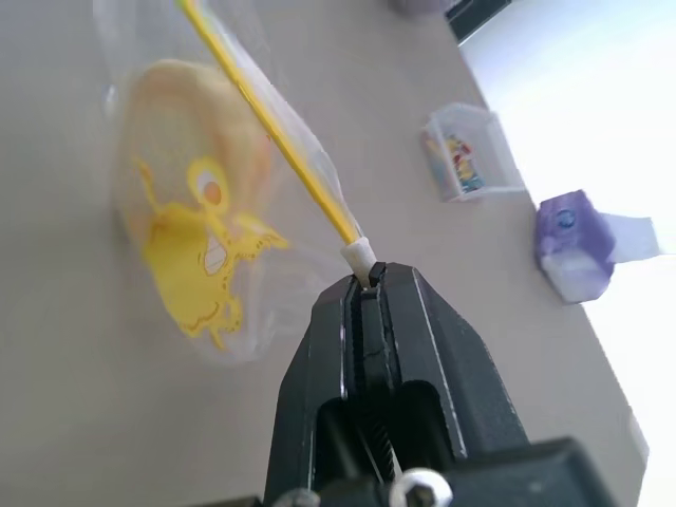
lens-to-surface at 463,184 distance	44.7 cm
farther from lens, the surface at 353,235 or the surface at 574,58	the surface at 574,58
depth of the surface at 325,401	6.2 cm
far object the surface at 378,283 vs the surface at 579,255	the surface at 579,255
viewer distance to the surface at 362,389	6.5 cm
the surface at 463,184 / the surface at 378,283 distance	39.5 cm
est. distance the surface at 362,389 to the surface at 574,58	85.7 cm
